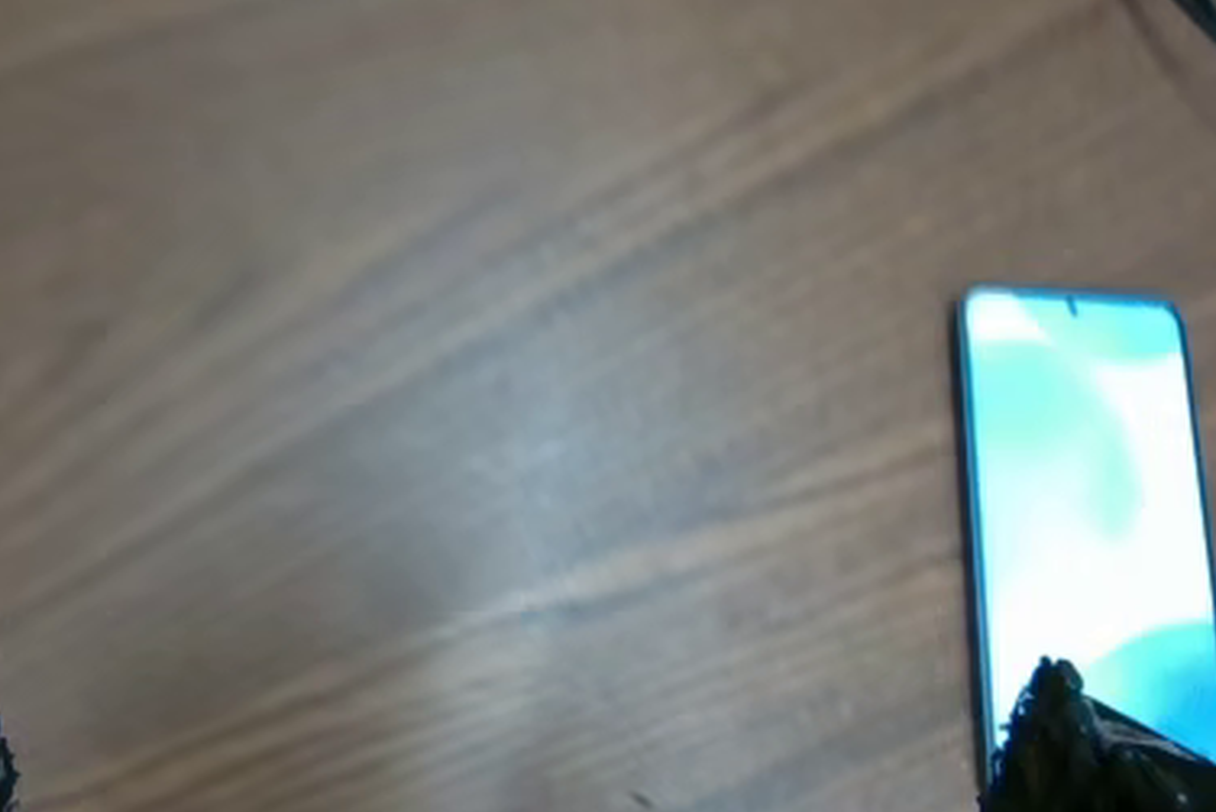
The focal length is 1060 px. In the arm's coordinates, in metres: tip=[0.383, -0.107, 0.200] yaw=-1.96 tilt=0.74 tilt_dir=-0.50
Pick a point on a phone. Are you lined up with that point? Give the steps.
Phone: pixel (1091, 570)
Spot straight below the gripper: (444, 691)
Offset right in the picture: about 0.192 m
Offset up in the picture: about 0.035 m
Picture right, in the arm's axes = (cos(yaw), sin(yaw)) = (cos(-1.96), sin(-1.96)) = (-0.379, -0.925)
Picture up, in the arm's axes = (-sin(yaw), cos(yaw)) = (0.925, -0.379)
Move = offset right * picture right + offset up * picture up = 0.192 * (-0.379, -0.925) + 0.035 * (0.925, -0.379) = (-0.040, -0.191) m
Target = tip + move = (0.383, -0.107) + (-0.040, -0.191) = (0.343, -0.298) m
Length of the move = sqrt((-0.040)^2 + (-0.191)^2) = 0.195 m
Lined up (within 0.02 m)? 0.195 >= 0.02, so no
